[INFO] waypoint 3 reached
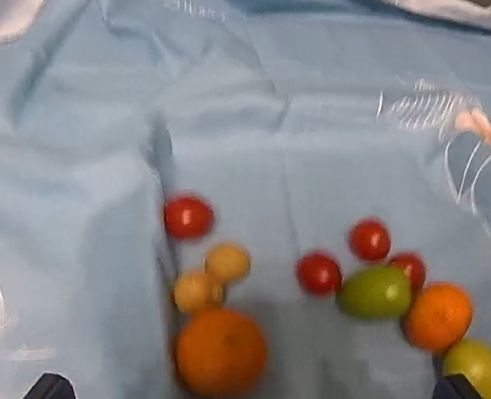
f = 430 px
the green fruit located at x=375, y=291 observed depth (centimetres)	22.2
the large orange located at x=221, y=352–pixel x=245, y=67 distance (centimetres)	27.3
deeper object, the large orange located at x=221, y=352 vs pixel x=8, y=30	pixel x=8, y=30
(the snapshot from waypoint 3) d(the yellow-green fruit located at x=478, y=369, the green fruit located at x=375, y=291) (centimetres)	7.2
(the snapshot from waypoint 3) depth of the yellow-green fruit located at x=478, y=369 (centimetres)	18.4
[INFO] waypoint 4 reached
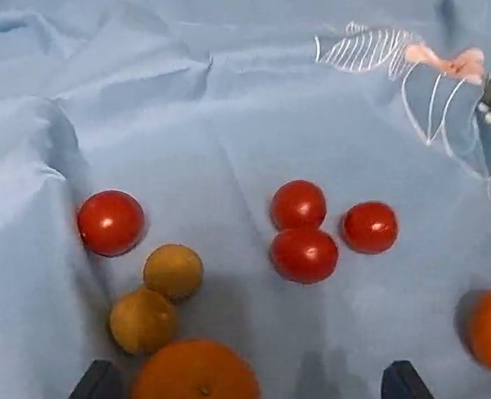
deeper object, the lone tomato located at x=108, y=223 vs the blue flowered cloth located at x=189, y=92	blue flowered cloth
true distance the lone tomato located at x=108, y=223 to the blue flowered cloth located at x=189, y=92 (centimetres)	11.9
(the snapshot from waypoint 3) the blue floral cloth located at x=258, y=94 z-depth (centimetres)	34.1
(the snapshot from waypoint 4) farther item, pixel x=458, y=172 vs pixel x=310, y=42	pixel x=310, y=42
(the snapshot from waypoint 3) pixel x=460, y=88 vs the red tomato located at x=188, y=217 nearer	red tomato located at x=188, y=217
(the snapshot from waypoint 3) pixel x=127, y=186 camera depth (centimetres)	26.5
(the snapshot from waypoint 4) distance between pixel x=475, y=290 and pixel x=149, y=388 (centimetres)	16.8
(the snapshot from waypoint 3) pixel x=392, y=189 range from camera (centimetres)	32.1
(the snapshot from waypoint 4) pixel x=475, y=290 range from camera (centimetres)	19.6
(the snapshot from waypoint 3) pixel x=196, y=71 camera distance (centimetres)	37.1
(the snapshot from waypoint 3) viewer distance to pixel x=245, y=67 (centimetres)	38.0
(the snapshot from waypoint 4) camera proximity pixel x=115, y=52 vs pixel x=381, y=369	pixel x=381, y=369
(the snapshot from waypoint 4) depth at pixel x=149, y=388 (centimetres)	12.3
